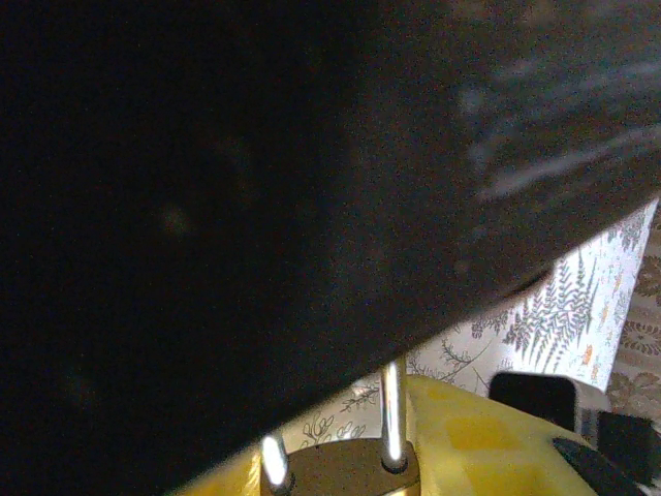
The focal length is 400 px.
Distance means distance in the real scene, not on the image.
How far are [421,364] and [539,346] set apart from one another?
0.137 m

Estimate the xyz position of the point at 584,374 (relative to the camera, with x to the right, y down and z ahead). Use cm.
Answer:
(22.6, 11.4, 36.0)

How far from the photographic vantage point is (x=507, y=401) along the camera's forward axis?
0.591 feet

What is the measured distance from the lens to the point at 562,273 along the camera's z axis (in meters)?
0.284

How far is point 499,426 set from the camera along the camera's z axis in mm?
69

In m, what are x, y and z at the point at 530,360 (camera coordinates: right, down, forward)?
(0.135, 0.077, 0.275)

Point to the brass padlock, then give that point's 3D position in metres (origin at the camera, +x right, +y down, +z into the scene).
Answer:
[346,467], at (0.002, 0.040, 0.074)

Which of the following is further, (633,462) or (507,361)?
(507,361)

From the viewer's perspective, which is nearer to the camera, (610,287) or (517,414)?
(517,414)

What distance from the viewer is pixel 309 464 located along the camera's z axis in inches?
2.96

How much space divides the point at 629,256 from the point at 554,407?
30.3cm

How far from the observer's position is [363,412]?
0.169m

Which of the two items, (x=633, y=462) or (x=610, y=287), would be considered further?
(x=610, y=287)

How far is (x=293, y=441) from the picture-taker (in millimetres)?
147

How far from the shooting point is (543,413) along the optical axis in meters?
0.166

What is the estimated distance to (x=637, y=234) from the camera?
39.2 cm

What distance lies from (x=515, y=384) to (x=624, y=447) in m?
0.043

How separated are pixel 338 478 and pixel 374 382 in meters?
0.100
